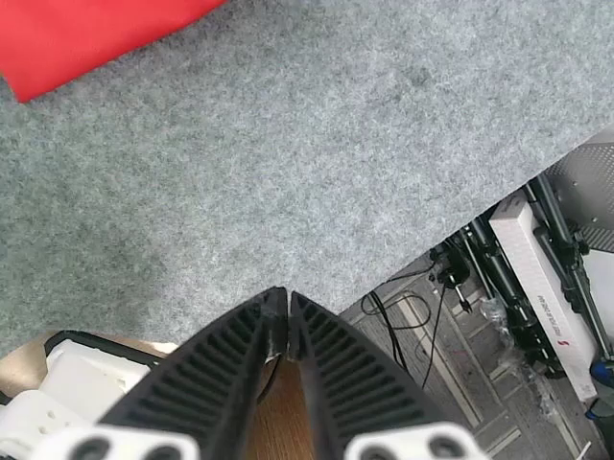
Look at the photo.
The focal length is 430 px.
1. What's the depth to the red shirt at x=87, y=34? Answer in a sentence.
That's 20.4 centimeters.
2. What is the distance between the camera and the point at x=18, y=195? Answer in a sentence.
I'd estimate 22.7 centimeters.
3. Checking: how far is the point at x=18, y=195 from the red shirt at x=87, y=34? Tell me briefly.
approx 9.0 centimeters
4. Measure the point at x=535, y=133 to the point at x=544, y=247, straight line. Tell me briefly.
74.8 centimeters
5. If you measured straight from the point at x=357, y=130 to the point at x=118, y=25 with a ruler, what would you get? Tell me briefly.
Roughly 13.8 centimeters in a straight line.
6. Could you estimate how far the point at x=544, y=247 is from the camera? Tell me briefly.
Maybe 93.8 centimeters.
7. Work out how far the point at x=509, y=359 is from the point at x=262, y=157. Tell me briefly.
Estimated: 118.9 centimeters.
